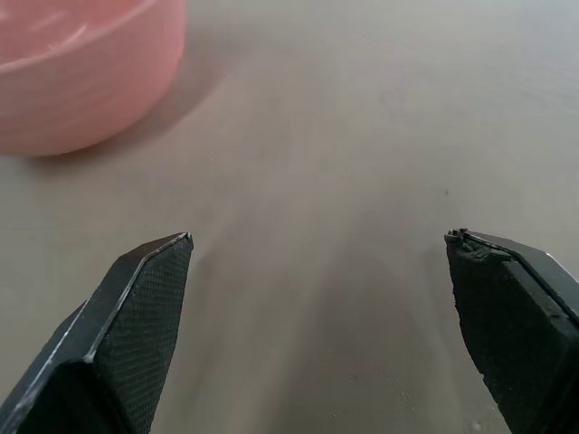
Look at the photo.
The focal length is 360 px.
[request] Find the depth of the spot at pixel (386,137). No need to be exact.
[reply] ~146 mm
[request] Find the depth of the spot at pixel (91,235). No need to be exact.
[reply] ~129 mm
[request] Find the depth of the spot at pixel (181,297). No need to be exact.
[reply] ~91 mm
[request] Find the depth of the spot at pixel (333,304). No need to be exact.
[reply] ~106 mm
